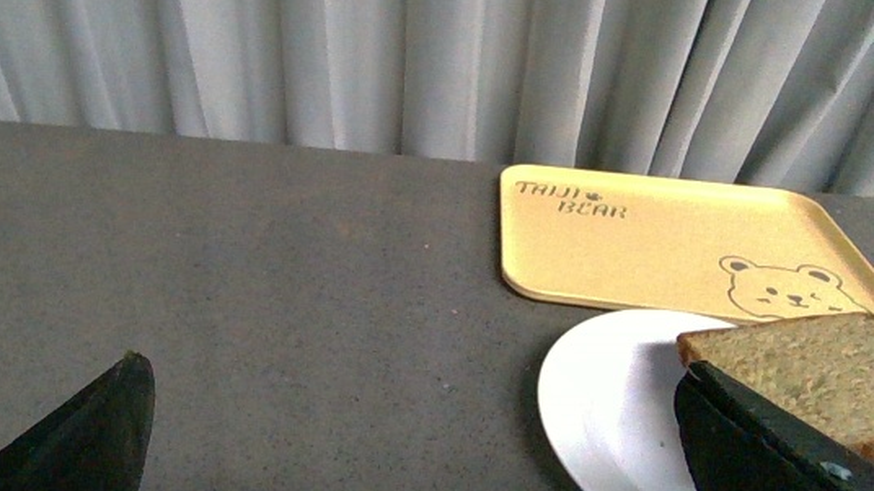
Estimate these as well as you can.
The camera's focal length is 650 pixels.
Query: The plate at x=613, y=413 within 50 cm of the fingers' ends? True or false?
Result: True
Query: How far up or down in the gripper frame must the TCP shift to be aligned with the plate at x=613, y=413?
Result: 22.6 cm down
